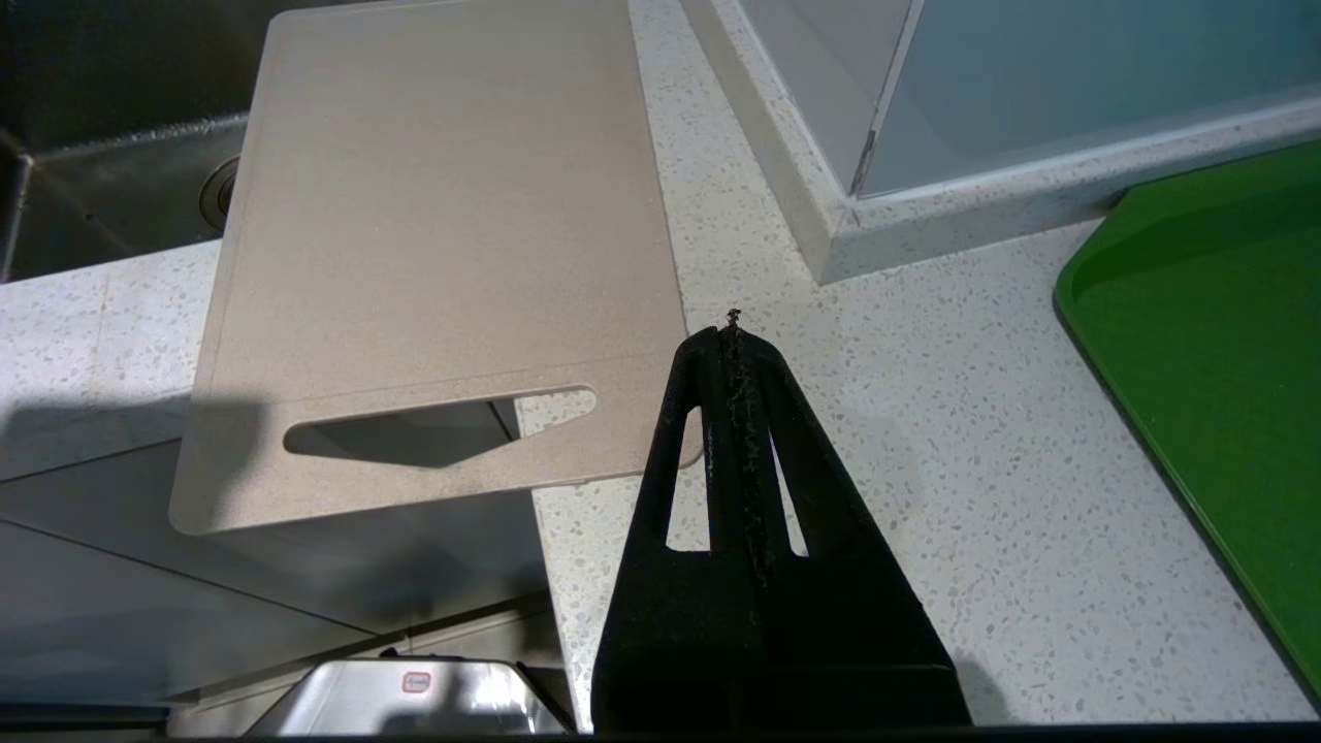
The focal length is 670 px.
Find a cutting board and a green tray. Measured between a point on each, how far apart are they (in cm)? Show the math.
Cutting board: at (447, 269), depth ≈ 36.1 cm
Green tray: at (1190, 282), depth ≈ 35.2 cm
Difference in the image plane ≈ 39.8 cm
Depth difference = 36.1 - 35.2 = 0.9 cm
Total distance = √(difference in the image plane² + depth difference²) = √(39.8² + 0.9²) = 39.8 cm
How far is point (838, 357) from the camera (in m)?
0.34
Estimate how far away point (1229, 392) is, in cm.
32.1
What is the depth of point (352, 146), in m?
0.40
